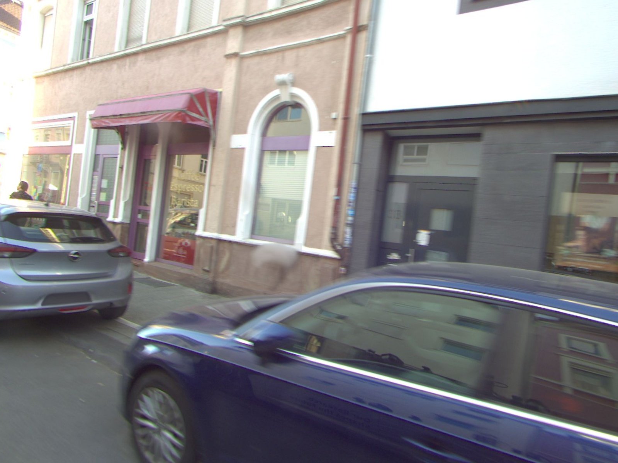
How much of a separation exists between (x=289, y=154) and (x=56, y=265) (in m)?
4.00

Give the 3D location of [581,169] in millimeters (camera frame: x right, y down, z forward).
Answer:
(3294, -726, 4422)

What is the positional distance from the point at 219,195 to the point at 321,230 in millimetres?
2449

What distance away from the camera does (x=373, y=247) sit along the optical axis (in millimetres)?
5787

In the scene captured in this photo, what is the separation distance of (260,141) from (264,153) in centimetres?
23

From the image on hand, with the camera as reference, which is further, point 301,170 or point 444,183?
point 301,170

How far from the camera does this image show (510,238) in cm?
451

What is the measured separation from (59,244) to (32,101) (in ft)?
36.7

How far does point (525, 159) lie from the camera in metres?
4.49

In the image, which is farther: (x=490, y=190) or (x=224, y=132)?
(x=224, y=132)

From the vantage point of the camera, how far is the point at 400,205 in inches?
227

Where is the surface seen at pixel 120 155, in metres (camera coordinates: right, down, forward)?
(-4.60, -1.79, 9.72)

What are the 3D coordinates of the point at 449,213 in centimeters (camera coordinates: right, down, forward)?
(200, -24, 533)

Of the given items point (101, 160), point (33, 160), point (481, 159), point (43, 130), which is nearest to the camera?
point (481, 159)

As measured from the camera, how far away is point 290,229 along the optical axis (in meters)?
6.85

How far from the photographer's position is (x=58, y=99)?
11.9 metres

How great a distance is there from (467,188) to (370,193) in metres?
1.37

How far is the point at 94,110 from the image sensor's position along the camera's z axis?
10.6 metres

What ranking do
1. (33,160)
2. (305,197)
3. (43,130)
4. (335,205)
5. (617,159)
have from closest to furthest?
(617,159), (335,205), (305,197), (43,130), (33,160)

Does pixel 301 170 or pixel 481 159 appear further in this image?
pixel 301 170

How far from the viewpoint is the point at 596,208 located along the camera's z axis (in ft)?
13.7

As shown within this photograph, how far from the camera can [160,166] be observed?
29.3 feet

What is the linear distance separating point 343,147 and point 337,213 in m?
0.97
